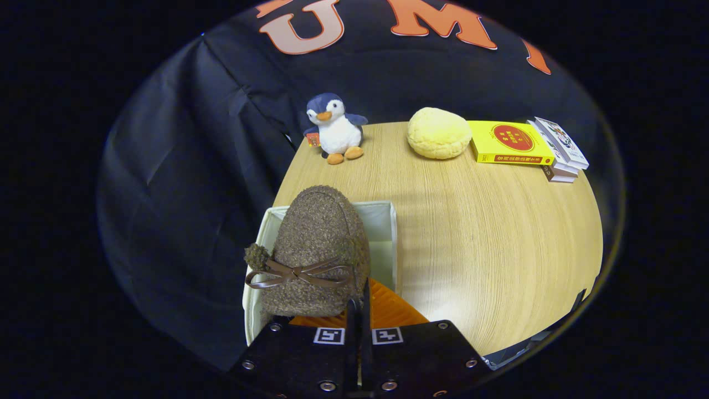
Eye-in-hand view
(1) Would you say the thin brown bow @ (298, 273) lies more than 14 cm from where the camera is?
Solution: no
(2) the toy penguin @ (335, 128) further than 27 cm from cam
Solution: yes
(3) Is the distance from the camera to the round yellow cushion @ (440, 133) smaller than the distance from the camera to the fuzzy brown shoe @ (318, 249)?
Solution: no
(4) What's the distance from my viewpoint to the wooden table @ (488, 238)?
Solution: 31.0 cm
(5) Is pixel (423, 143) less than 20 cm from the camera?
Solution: no
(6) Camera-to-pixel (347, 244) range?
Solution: 12.7 cm
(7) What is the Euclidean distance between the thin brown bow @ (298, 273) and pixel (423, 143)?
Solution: 41.7 cm
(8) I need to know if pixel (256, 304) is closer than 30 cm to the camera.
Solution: yes
